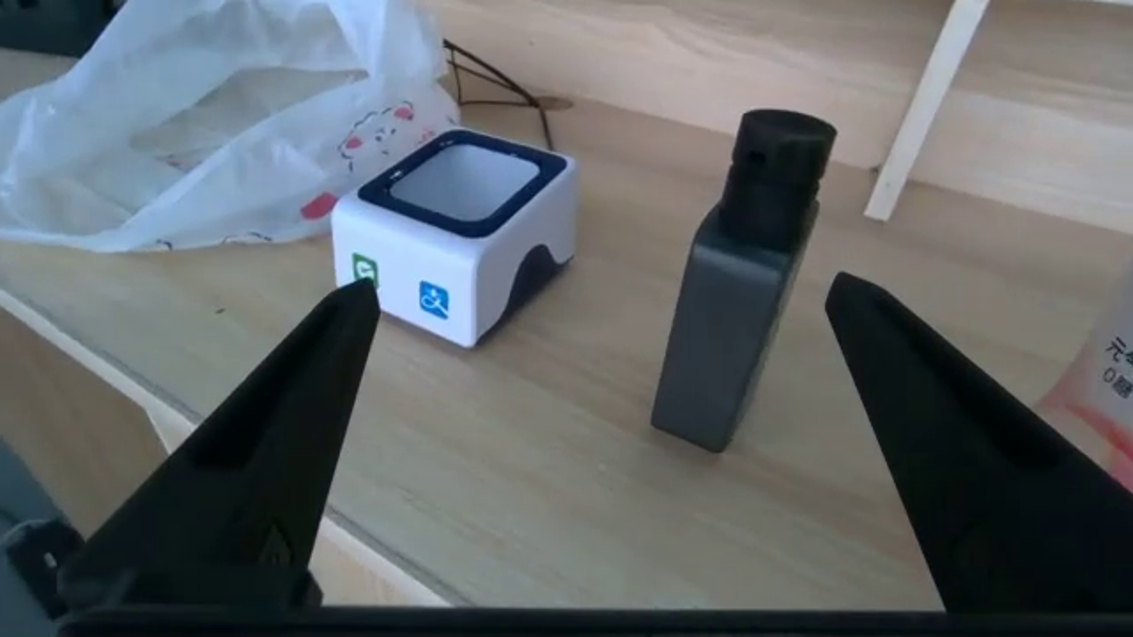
A ruler laid along the black bottle would read about 14 centimetres.
From the image, the width of the black bottle is estimated at 4 centimetres.
Relative to the camera, the black bottle sits at a depth of 20 centimetres.
Going straight from the white plastic shopping bag at [238, 105] to the black bottle at [746, 255] covers 52 centimetres.
